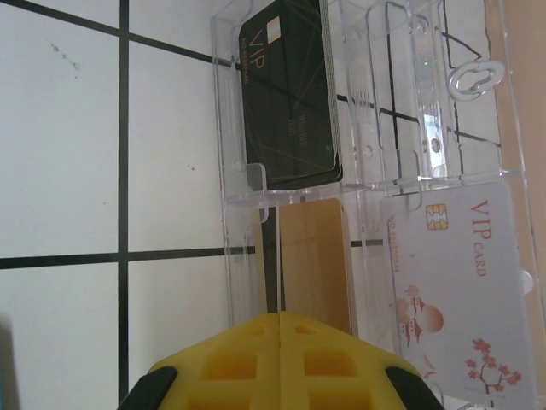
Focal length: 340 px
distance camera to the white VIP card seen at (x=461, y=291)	14.3 cm
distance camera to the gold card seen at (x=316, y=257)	14.6 cm
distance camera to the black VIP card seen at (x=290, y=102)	15.6 cm
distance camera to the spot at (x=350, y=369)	7.1 cm
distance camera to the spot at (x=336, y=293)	13.8 cm
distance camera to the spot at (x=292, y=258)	15.6 cm
